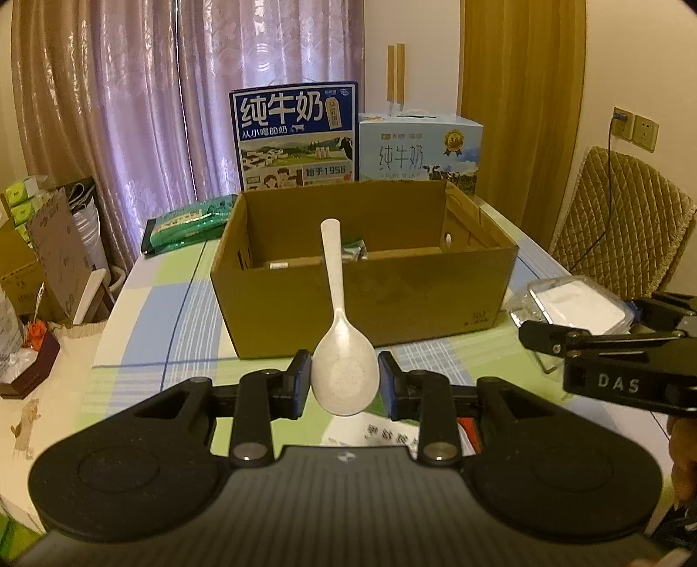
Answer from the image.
What distance is the surface at (255, 90) from the camera at?
Answer: 18.5 inches
The surface at (372, 25) or the surface at (207, 285), farther from camera?
Answer: the surface at (372, 25)
I'm wondering how far the surface at (207, 285) is from the surface at (255, 90).
Answer: 13.3 inches
distance from the surface at (405, 226) to the surface at (579, 158)?
Answer: 31.5 inches
Range to the surface at (405, 226)?
Answer: 21.2 inches
So which is further, the surface at (579, 158) or the surface at (406, 336)?
Answer: the surface at (579, 158)
